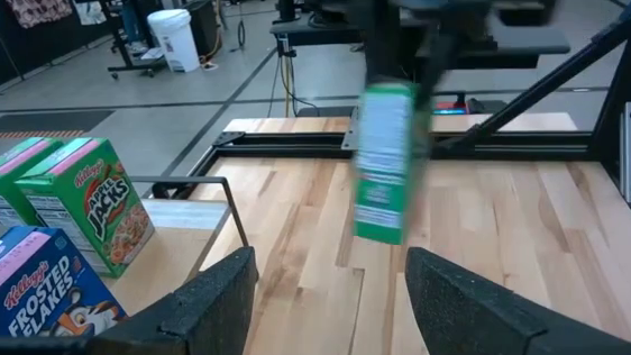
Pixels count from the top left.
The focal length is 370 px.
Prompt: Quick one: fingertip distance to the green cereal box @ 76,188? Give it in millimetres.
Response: 287mm

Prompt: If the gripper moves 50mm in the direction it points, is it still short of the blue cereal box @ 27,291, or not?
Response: Yes

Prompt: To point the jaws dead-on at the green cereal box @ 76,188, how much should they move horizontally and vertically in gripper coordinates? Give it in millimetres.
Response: Left: 202mm and down: 42mm

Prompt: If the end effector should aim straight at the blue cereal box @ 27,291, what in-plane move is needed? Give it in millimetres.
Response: Left: 172mm and down: 70mm

